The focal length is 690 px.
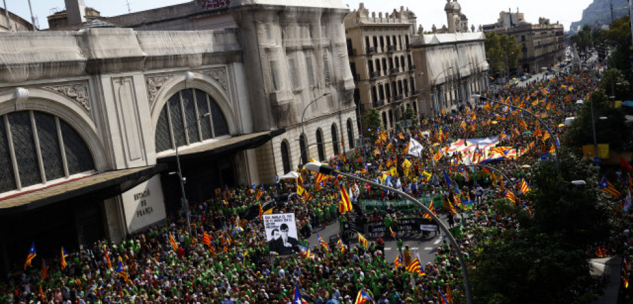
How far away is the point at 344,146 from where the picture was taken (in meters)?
63.2

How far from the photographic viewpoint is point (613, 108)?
137 feet

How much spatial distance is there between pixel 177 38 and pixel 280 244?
18.9 m

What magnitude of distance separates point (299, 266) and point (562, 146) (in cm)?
2289

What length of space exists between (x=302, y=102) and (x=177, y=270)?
28505 mm

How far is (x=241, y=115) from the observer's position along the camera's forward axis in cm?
4972

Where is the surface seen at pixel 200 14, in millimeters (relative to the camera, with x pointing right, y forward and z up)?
(-8778, 52344, 10387)

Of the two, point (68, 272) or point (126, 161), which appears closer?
point (68, 272)

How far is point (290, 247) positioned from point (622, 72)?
5229cm

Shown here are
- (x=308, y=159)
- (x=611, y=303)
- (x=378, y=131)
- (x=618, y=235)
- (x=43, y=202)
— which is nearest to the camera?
(x=611, y=303)

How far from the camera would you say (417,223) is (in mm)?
33281

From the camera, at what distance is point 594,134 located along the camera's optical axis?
120 ft

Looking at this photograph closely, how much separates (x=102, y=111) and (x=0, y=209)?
429 inches

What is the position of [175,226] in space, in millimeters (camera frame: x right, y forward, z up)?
(-7460, 36562, -3951)

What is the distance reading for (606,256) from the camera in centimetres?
2267

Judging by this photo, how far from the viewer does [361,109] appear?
244 ft

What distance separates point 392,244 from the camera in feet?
108

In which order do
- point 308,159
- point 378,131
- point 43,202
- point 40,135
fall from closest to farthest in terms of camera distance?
point 43,202
point 40,135
point 308,159
point 378,131

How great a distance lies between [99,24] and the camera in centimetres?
4153

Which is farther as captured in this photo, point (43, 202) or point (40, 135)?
point (40, 135)

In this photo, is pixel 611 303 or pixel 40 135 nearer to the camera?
pixel 611 303

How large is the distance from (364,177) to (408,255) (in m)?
18.5

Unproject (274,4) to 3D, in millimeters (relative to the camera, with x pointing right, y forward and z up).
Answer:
(-3066, 50625, 10801)
